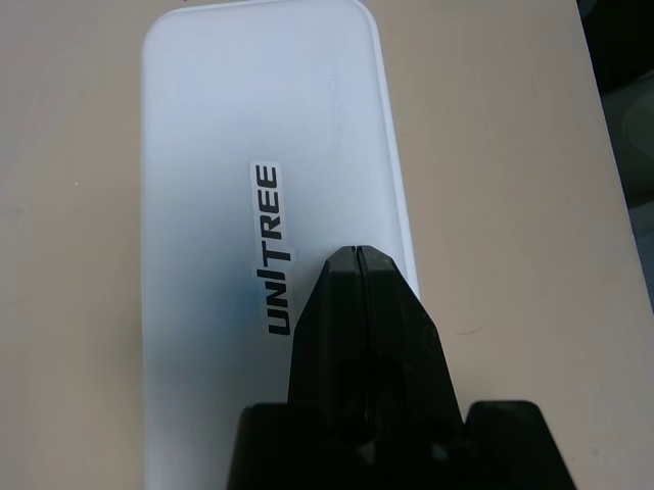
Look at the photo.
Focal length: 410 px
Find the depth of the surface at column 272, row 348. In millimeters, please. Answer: 117
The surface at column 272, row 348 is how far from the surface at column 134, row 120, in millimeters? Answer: 98
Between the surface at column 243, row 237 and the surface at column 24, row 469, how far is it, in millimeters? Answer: 101
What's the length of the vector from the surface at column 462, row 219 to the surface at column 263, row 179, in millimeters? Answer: 72
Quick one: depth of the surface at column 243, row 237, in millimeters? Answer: 124
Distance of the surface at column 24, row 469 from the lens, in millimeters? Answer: 126
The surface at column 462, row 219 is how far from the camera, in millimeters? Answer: 146
